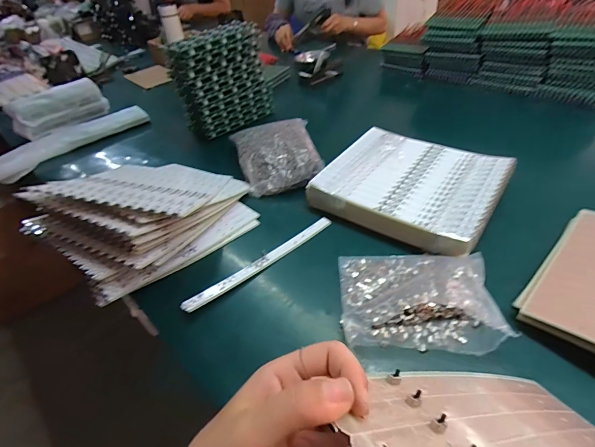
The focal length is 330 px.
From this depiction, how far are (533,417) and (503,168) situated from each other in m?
0.487

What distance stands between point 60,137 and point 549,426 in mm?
1176

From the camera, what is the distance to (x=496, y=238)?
3.804 ft

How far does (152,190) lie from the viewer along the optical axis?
0.611 metres

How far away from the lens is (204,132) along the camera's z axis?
2.990ft

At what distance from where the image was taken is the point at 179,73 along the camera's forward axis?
0.829m

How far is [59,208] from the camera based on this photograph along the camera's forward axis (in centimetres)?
51.6

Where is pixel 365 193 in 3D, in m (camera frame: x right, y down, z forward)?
(0.119, -0.053, 0.591)

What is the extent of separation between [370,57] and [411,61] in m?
0.170

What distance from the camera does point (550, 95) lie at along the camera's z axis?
3.015 feet

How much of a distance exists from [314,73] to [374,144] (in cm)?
56.4

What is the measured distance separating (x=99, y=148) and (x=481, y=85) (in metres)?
1.153

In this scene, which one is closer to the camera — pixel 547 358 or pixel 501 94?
pixel 547 358

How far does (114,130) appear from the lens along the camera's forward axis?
98.2 centimetres

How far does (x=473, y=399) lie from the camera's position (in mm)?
223

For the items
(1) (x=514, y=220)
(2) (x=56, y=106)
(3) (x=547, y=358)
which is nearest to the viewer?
(3) (x=547, y=358)

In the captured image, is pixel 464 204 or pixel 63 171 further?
pixel 63 171

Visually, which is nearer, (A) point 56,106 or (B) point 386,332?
(B) point 386,332

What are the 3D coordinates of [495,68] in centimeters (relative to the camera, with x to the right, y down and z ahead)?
(57.2, -44.7, 96.7)

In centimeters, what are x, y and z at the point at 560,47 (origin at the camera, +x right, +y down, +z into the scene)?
(66.6, -44.6, 84.7)

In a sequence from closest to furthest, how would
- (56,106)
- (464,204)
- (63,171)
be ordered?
(464,204), (63,171), (56,106)

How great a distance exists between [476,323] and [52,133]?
1161 millimetres

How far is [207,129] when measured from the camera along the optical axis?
2.911 ft
